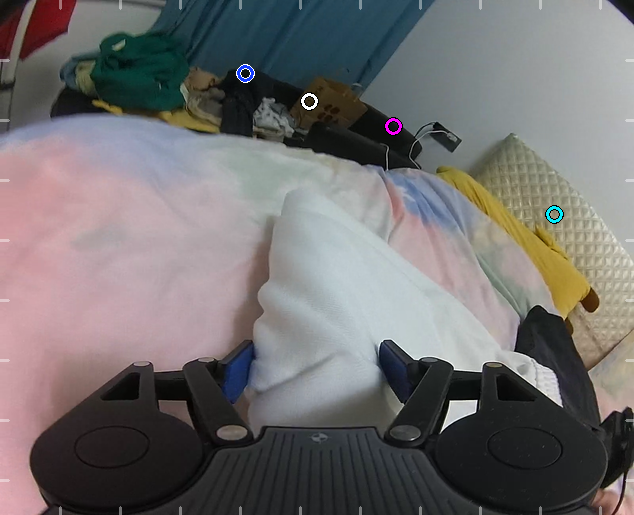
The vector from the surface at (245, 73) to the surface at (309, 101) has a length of 479 mm.
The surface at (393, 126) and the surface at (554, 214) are 1006 mm apart.
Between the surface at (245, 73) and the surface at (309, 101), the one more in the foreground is the surface at (245, 73).
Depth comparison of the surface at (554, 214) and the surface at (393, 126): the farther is the surface at (393, 126).
